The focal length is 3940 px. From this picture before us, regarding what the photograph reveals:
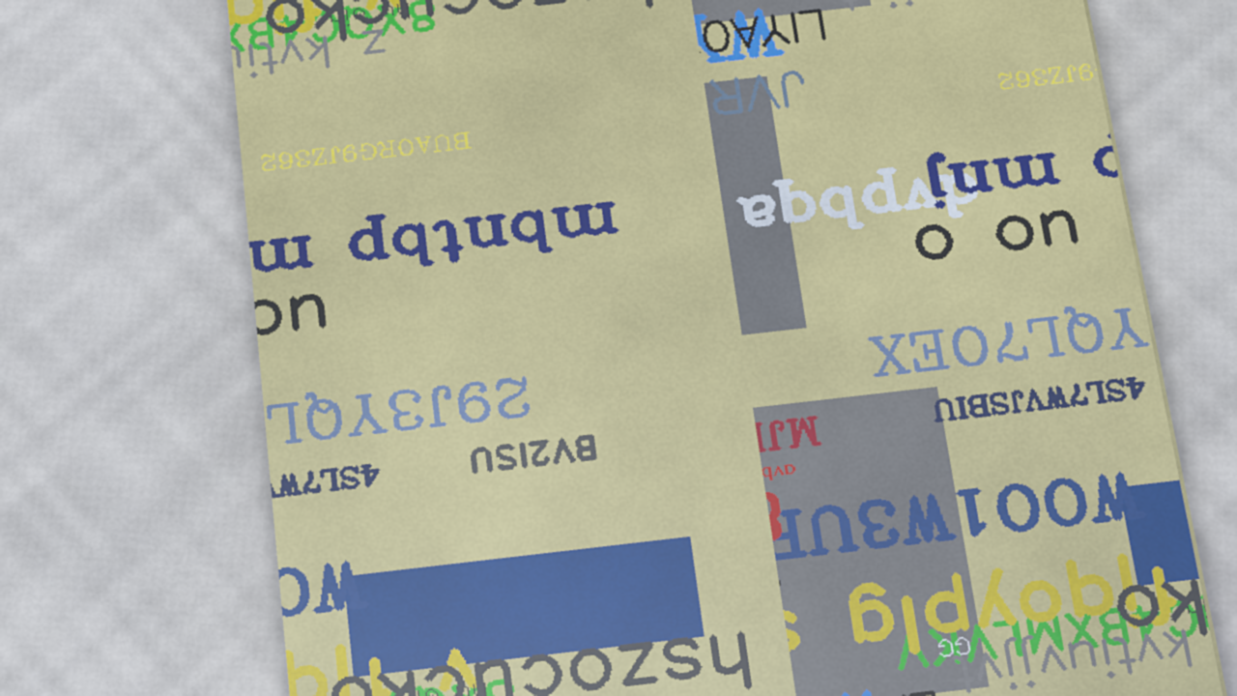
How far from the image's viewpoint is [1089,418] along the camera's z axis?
29.36 inches

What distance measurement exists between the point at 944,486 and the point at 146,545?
0.15m

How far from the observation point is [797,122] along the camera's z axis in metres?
0.77

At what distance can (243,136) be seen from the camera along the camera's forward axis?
2.539ft

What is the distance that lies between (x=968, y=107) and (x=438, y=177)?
10.5 centimetres

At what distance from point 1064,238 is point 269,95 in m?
0.16

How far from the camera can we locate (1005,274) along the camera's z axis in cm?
75.9

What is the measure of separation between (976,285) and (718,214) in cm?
5.2

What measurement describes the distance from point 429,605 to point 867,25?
150 mm

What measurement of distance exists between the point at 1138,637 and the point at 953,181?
0.10 metres

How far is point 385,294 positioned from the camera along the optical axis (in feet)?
2.49

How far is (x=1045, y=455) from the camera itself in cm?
74.2

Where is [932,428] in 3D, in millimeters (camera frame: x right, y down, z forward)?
(59, 15, 745)

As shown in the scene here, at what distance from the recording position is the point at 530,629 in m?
0.73

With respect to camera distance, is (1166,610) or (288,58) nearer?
(1166,610)

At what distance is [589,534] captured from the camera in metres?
0.74

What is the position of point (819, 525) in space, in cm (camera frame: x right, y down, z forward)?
(3.8, 3.3, 73.7)

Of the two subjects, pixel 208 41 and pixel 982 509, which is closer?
pixel 982 509

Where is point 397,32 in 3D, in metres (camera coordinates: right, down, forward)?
(-0.044, -0.063, 0.784)

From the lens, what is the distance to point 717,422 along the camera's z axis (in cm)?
74.6
